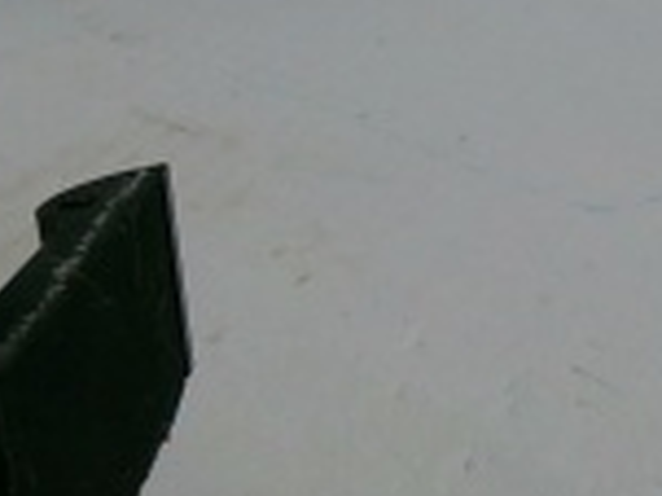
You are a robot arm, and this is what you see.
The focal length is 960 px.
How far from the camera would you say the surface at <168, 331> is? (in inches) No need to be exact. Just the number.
4

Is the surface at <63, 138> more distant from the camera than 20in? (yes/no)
no

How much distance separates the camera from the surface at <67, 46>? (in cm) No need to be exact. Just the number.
40

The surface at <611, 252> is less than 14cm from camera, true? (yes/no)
no

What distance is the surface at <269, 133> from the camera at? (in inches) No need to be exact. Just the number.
14

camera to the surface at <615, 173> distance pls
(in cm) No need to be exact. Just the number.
32

